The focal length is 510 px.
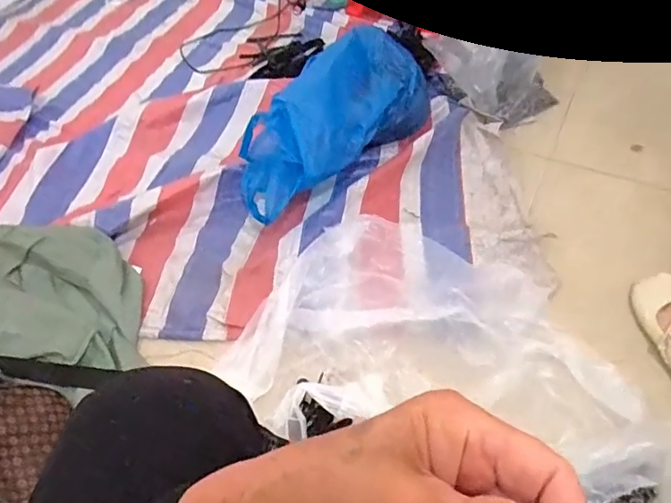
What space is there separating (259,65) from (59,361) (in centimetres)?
89.2

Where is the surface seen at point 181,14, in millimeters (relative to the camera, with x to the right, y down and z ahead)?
(-467, -716, 1548)

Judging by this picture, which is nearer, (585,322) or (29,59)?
(585,322)

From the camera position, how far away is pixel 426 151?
3.487ft

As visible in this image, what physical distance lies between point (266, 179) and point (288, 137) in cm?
8.8

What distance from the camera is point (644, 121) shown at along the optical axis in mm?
1268

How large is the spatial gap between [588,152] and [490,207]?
25.5cm

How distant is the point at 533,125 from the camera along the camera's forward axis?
1110 millimetres

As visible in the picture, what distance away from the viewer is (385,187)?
3.390 ft

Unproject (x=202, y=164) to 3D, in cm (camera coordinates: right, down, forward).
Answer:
(-28.4, -18.7, 109.5)

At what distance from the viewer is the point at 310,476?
0.18m

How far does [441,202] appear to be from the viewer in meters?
1.01

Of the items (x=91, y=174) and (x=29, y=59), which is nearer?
(x=91, y=174)

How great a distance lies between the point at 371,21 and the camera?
146.3 centimetres

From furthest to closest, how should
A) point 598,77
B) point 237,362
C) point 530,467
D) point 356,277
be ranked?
1. point 598,77
2. point 356,277
3. point 237,362
4. point 530,467

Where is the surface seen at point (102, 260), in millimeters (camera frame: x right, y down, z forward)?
(-423, 15, 929)

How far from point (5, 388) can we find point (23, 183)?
1.929ft

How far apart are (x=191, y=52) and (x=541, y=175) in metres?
0.98

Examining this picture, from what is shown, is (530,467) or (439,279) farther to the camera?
(439,279)

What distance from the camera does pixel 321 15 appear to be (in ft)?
4.74

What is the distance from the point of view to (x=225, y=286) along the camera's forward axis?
911 mm

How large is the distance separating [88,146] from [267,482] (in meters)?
1.16

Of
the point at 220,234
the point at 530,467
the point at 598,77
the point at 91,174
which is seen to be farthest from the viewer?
the point at 598,77
